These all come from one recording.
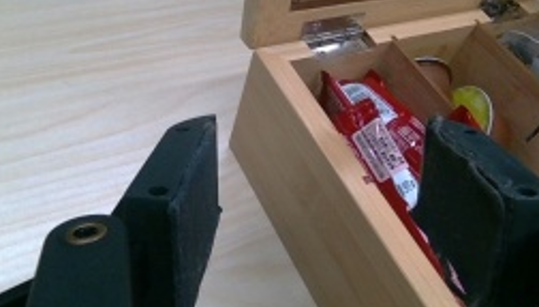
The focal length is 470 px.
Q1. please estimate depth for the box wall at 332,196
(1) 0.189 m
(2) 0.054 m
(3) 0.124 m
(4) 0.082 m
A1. (1) 0.189 m

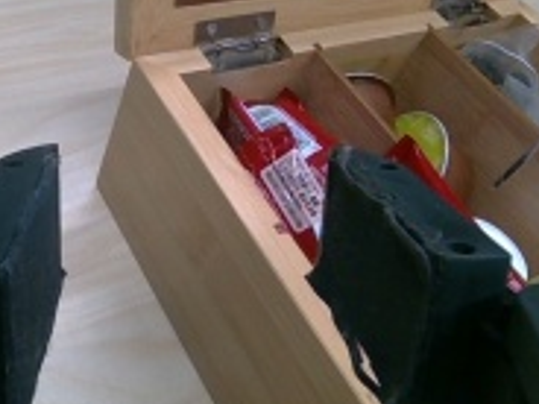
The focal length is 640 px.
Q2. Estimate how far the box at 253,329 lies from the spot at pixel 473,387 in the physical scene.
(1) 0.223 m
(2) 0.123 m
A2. (2) 0.123 m

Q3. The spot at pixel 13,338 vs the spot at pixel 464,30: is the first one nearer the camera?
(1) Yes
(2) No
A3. (1) Yes

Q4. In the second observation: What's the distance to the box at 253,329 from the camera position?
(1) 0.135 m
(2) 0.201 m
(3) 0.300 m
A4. (2) 0.201 m

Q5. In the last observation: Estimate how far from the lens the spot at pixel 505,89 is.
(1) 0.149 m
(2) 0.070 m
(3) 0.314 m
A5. (3) 0.314 m

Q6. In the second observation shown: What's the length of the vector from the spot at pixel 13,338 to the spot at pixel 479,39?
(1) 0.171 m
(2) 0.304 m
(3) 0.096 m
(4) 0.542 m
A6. (2) 0.304 m

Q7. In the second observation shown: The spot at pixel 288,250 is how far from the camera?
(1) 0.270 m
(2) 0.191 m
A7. (2) 0.191 m

